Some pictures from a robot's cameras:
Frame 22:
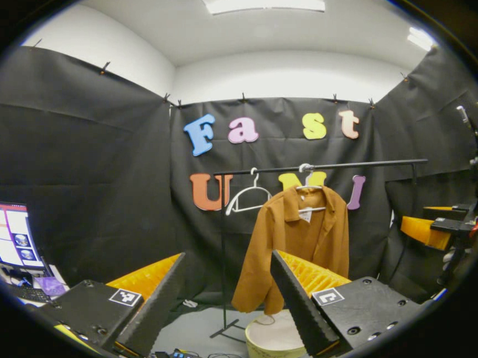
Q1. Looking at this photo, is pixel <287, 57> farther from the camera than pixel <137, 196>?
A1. yes

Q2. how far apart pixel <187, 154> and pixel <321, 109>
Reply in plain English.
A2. ~1.10 meters

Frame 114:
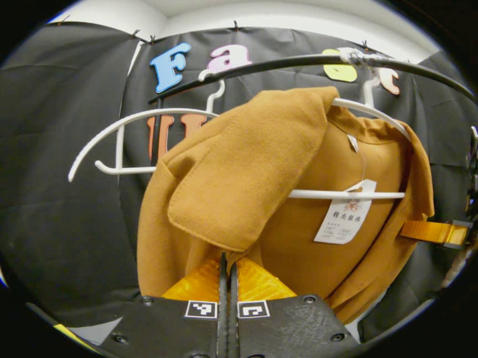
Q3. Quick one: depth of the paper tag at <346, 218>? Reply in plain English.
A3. About 0.15 meters.

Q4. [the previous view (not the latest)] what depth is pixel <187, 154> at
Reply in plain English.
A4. It's 1.28 meters away.

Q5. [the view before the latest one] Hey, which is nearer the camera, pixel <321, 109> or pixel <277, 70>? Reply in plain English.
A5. Pixel <321, 109> is nearer.

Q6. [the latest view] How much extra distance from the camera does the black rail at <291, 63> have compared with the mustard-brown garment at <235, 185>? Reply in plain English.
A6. Depth difference is 0.08 meters.

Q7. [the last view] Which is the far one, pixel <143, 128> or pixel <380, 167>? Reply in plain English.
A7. The farther one is pixel <143, 128>.

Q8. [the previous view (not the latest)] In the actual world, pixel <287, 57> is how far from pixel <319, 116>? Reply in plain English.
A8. About 1.24 meters apart.

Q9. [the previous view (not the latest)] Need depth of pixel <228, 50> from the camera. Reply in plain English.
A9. Depth: 1.76 meters.

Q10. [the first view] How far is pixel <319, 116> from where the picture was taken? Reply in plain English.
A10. 1.18 meters or so.

